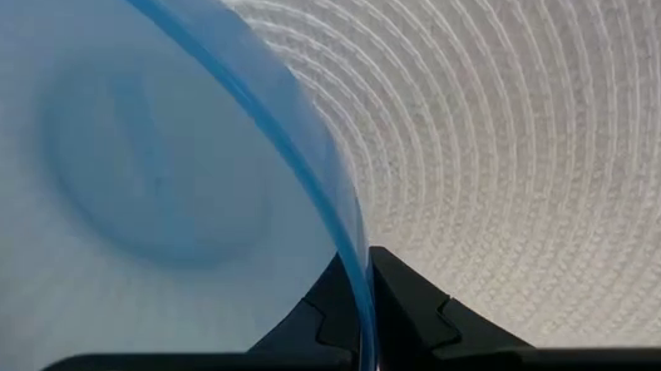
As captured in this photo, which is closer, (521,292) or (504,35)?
(504,35)

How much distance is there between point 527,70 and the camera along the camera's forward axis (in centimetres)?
11.8

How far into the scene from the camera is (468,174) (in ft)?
0.44

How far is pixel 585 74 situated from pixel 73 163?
0.573ft

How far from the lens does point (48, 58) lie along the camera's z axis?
5.18 inches

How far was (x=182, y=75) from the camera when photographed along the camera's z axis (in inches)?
5.23

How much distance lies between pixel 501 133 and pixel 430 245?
47mm

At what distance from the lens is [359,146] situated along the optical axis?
0.14 meters

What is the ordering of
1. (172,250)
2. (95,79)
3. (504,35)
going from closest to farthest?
1. (504,35)
2. (95,79)
3. (172,250)

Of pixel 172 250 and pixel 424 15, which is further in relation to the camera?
pixel 172 250

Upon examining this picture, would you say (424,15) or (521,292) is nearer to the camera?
(424,15)

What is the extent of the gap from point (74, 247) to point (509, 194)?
0.17 metres

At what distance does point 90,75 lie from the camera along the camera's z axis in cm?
13.6

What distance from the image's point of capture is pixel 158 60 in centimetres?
13.1

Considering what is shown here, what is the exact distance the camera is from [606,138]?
120 mm

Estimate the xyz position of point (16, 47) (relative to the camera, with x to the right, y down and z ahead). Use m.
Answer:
(-0.098, -0.043, 0.128)

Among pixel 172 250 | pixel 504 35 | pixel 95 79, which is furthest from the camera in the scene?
pixel 172 250

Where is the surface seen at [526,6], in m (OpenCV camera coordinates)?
(0.053, -0.048, 0.111)

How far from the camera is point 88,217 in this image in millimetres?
166

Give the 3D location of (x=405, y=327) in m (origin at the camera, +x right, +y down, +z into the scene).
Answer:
(0.013, 0.025, 0.072)

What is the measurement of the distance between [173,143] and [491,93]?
107 mm

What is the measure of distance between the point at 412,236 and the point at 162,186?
0.10 meters

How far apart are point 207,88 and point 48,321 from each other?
0.388ft
